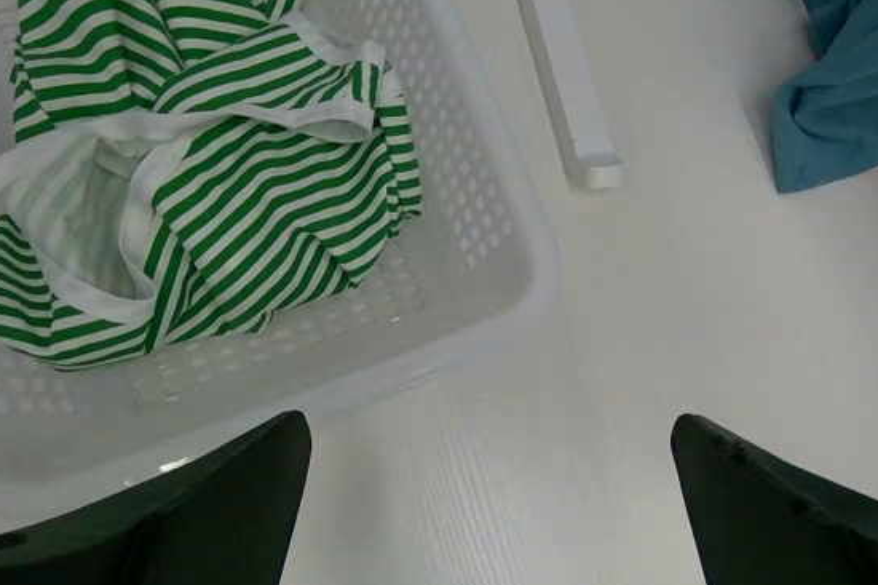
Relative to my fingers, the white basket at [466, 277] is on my left.
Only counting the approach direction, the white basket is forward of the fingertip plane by 178 millimeters.
